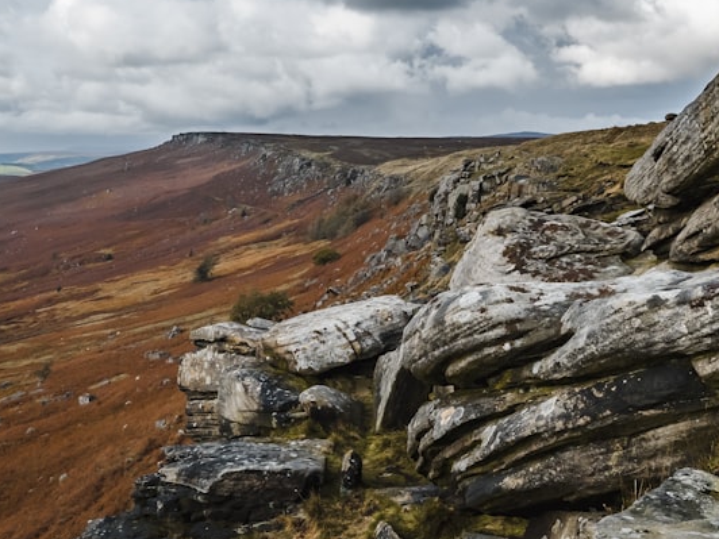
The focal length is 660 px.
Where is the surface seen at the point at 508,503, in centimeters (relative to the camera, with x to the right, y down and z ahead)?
(264, 422, 1300)

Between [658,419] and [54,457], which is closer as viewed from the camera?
[658,419]

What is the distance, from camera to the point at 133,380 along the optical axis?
51143 mm

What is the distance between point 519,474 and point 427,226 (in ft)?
149

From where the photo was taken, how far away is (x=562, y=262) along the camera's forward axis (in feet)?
69.6

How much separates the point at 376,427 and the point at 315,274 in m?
53.6

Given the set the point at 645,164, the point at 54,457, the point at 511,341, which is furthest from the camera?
the point at 54,457

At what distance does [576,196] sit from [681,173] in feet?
39.0

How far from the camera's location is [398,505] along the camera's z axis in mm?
14830

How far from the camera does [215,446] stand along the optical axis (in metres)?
17.4

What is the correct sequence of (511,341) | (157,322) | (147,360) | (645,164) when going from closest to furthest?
1. (511,341)
2. (645,164)
3. (147,360)
4. (157,322)

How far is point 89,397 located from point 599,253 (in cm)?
4048

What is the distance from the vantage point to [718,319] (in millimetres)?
11599

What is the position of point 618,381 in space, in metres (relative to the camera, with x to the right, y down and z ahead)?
(4.33, 1.86, 12.16)

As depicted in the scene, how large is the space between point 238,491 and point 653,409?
913 cm

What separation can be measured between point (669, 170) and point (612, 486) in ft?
37.0

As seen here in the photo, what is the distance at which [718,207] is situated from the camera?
17.9m

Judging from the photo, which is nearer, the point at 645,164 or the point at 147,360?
the point at 645,164

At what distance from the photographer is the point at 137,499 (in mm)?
17153

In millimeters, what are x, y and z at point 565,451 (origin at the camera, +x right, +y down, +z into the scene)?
(3464, 3091, 12282)

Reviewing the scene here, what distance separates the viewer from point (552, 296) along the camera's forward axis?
14704mm

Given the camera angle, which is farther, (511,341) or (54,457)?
(54,457)

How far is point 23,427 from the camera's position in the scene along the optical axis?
46.5 meters
